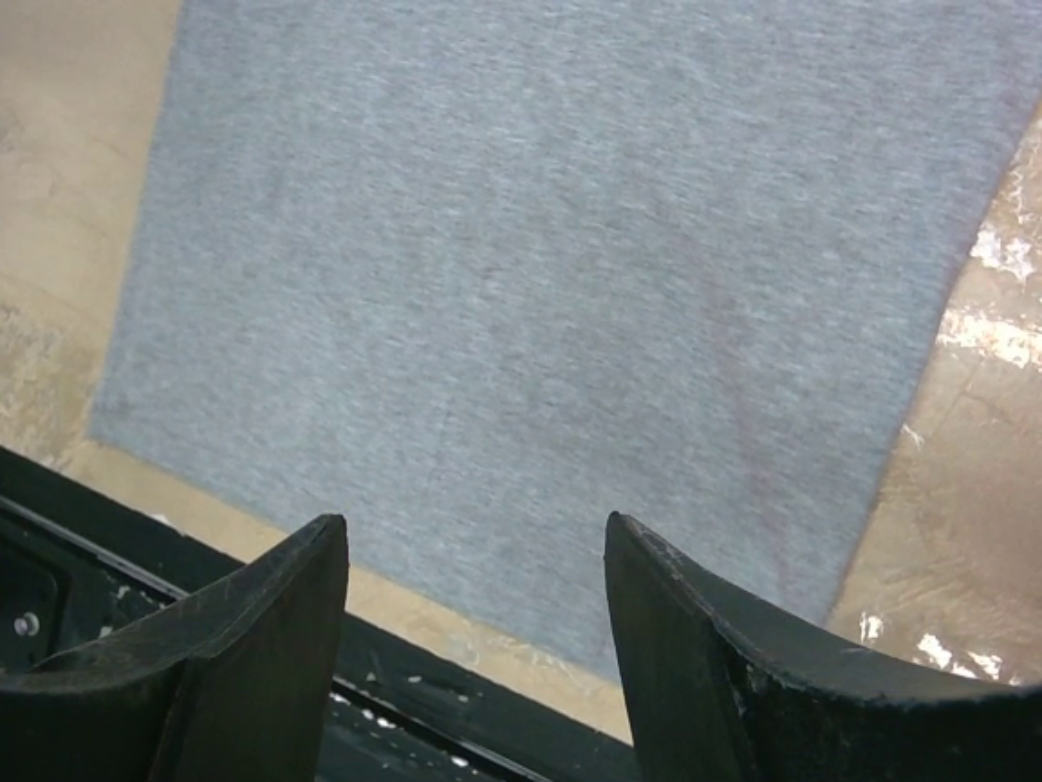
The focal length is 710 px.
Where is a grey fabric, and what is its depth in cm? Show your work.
Pixel: (495, 271)
Edge pixels: (116, 337), (932, 337)
Size in the image = 932 - 116 = 816 px
Actual size: about 38.3 cm
Depth = focal length * actual size / size in the image = 710 * 38.3 / 816 = 33.3 cm
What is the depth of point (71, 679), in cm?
6.2
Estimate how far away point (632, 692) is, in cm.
12.1
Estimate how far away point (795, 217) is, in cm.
26.1
